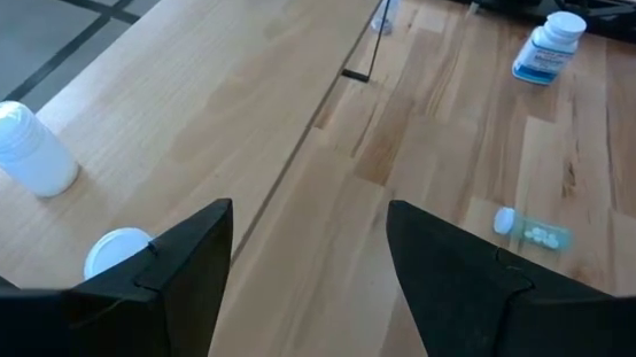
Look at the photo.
Does the white bottle near (550, 47) stretch wider than 10 cm? Reply YES or NO.
=> NO
What depth would a depth sensor at the camera report for the white bottle near (550, 47) in centimetres? Roughly is fine.
=> It's 45 cm away.
Tell me the distance from the viewpoint to the cap near (124, 241). Report lengths in centimetres. Roughly is fine.
=> 16 cm.
